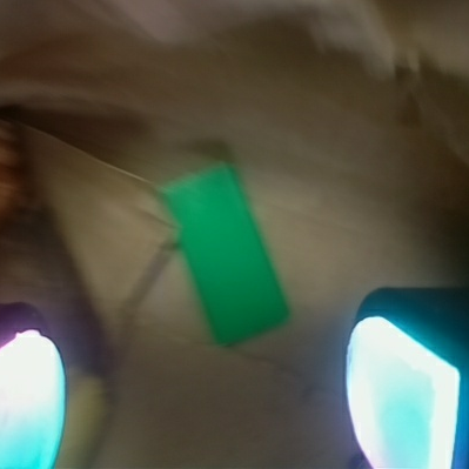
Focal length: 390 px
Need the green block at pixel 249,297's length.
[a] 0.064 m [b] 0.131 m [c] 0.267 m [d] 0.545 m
a
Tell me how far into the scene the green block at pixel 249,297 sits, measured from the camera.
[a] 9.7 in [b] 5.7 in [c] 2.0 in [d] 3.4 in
b
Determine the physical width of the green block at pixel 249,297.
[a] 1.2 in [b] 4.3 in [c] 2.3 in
a
